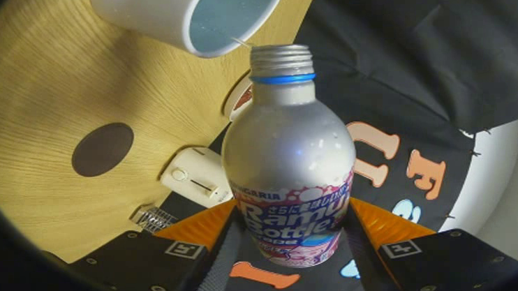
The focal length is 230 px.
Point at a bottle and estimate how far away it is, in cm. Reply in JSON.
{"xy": [290, 153], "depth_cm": 8.9}
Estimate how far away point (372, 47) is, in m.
0.780
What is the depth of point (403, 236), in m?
0.084
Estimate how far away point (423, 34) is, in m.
0.642
